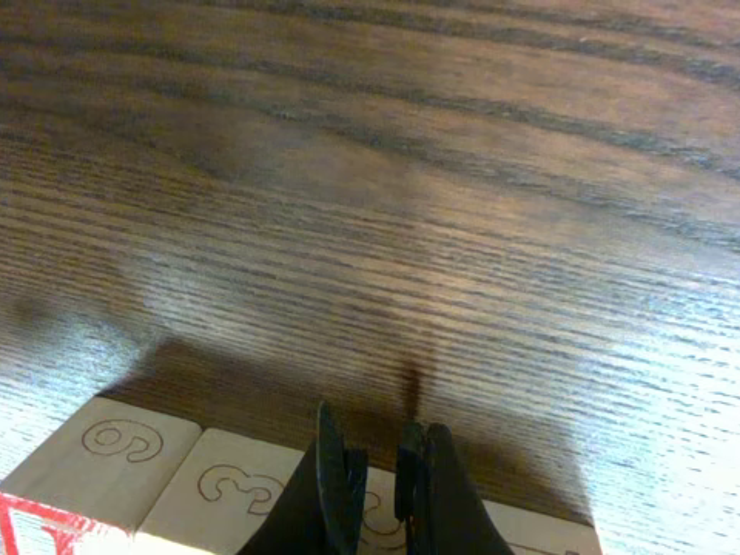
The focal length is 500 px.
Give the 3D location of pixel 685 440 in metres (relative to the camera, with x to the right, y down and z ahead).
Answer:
(0.060, 0.031, 0.097)

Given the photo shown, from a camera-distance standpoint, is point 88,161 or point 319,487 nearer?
point 319,487

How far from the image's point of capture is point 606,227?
84 millimetres

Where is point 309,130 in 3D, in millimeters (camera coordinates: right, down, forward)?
(-11, -25, 86)

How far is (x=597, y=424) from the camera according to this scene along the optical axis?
0.325 ft

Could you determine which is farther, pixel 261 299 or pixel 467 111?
pixel 261 299

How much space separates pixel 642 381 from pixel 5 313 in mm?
140

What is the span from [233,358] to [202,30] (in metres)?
0.065

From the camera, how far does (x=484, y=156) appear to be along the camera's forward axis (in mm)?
82

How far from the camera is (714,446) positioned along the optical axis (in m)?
0.097

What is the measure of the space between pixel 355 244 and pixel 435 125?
1.00 inches

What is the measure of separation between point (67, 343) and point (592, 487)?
0.401ft

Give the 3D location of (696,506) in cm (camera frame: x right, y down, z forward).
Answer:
(6.6, 4.6, 10.3)

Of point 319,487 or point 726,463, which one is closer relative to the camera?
point 319,487

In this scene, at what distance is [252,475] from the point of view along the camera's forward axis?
10.7cm

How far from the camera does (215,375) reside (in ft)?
0.365

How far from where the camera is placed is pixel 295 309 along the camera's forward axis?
0.330 ft

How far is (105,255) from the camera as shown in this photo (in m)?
0.103

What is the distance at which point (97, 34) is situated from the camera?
0.085 m

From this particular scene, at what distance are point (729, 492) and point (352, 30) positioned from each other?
0.111m

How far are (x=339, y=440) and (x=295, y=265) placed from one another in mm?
33
